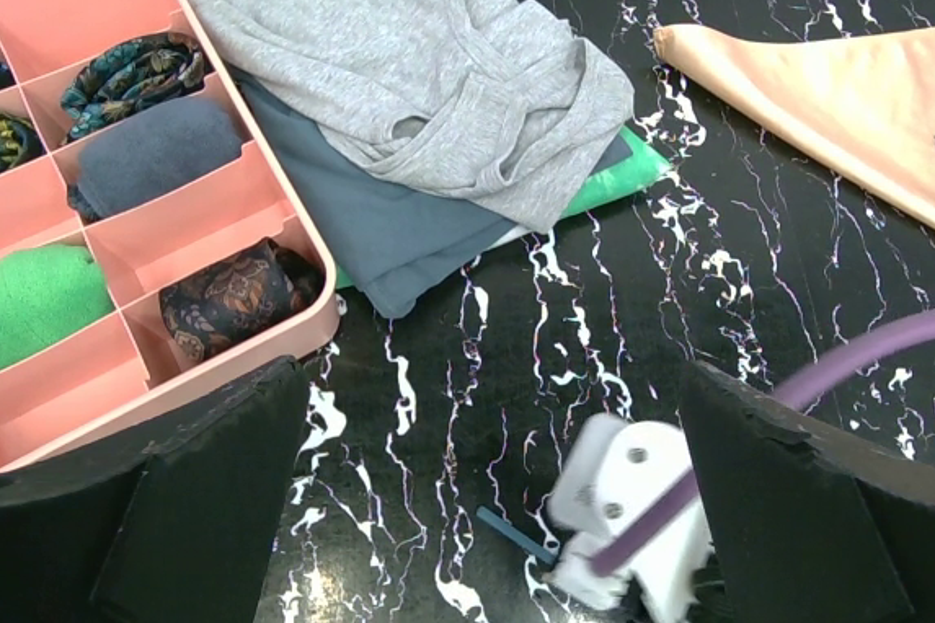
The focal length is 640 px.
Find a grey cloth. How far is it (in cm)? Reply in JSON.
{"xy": [454, 90], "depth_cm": 44.3}
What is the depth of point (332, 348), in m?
0.43
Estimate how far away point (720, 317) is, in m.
0.46
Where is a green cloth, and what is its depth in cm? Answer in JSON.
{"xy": [43, 294], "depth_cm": 34.4}
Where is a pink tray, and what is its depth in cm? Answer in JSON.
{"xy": [119, 372], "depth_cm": 40.6}
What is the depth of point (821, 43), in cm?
55.6
